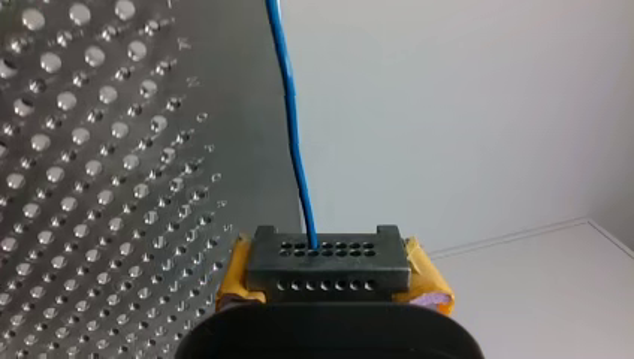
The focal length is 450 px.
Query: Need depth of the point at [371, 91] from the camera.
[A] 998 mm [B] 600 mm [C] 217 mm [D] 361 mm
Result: [A]
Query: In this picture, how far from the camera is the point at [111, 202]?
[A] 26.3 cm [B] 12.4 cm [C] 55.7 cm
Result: [A]
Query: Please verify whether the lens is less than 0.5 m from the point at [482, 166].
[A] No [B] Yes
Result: [A]
